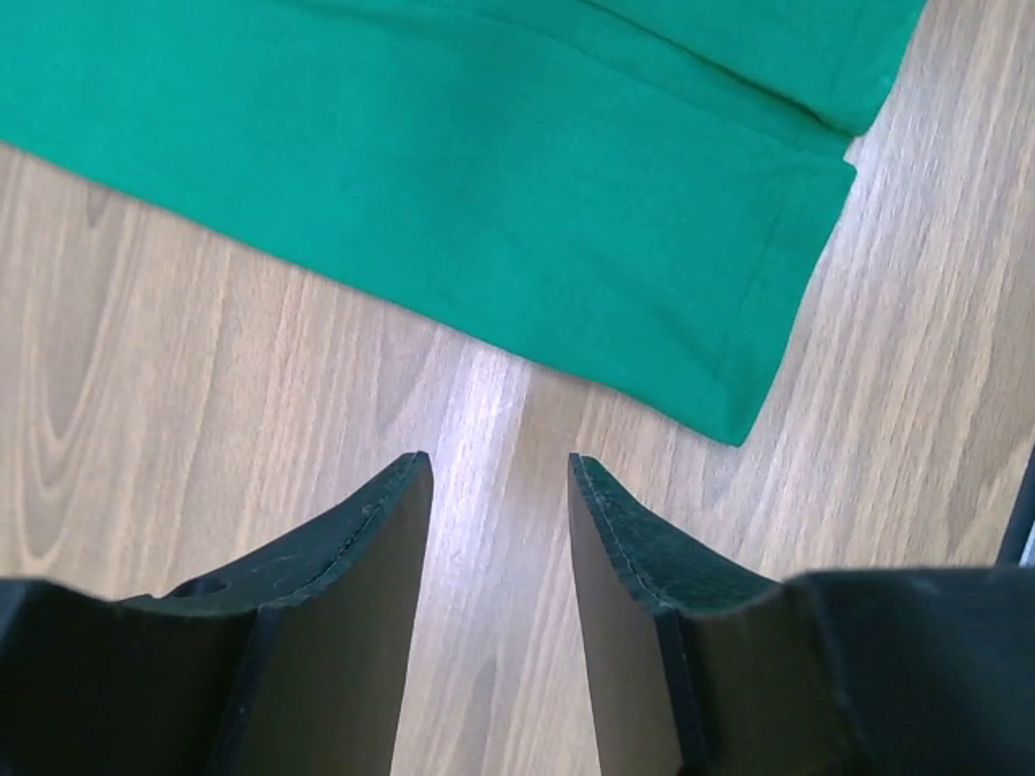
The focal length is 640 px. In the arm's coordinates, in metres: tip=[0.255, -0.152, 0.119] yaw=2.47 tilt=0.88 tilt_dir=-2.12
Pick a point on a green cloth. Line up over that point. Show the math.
Green cloth: at (602, 185)
Where the gripper would land: (550, 431)
Gap right in the image: about 0.022 m
Gap up in the image: about 0.096 m
Image right, in the arm's axes = (cos(yaw), sin(yaw)) = (cos(2.47), sin(2.47)) = (-0.783, 0.622)
Image up, in the arm's axes = (-sin(yaw), cos(yaw)) = (-0.622, -0.783)
Move = gap right * image right + gap up * image up = 0.022 * (-0.783, 0.622) + 0.096 * (-0.622, -0.783) = (-0.077, -0.061) m
Target = tip + move = (0.255, -0.152) + (-0.077, -0.061) = (0.178, -0.213) m
Distance to move = sqrt((-0.077)^2 + (-0.061)^2) = 0.098 m
Lined up before moving (within 0.02 m)? 0.098 >= 0.02, so no
